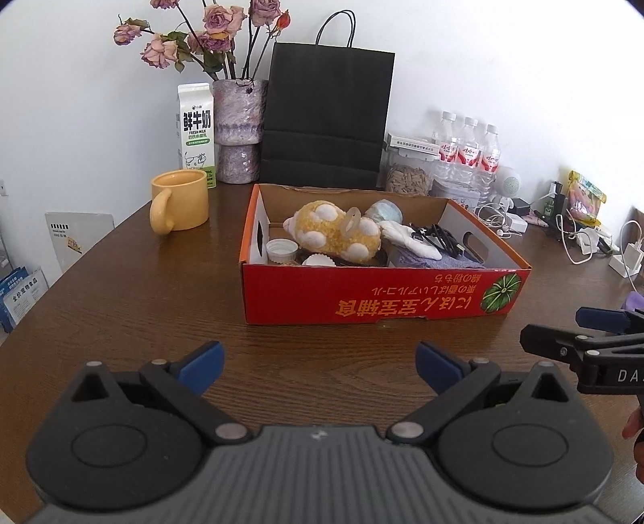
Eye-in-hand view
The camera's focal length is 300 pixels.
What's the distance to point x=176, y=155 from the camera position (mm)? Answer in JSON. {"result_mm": 716}
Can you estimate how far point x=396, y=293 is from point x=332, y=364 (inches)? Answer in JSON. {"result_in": 3.5}
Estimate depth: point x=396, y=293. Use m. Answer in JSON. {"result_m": 0.281}
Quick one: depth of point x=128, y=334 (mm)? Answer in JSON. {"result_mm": 251}
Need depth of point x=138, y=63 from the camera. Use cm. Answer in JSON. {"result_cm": 56.7}
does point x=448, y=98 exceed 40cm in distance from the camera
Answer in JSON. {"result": true}
